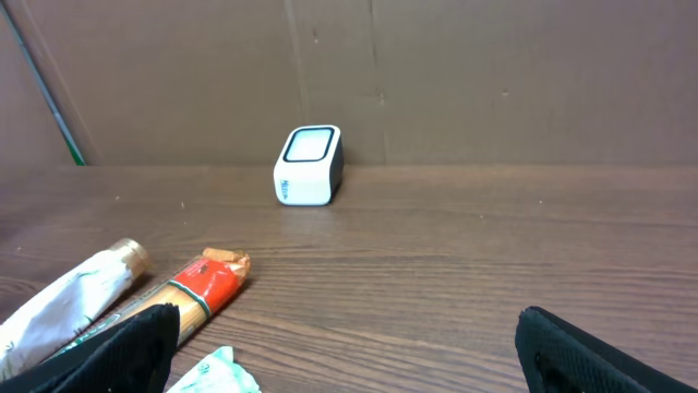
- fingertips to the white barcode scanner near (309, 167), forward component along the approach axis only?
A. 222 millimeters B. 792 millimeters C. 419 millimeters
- C
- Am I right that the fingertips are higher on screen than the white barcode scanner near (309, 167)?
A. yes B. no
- B
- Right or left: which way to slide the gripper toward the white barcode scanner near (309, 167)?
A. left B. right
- A
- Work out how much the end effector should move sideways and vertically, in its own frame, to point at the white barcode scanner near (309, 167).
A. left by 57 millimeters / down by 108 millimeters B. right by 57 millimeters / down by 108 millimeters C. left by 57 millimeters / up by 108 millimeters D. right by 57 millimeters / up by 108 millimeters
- A
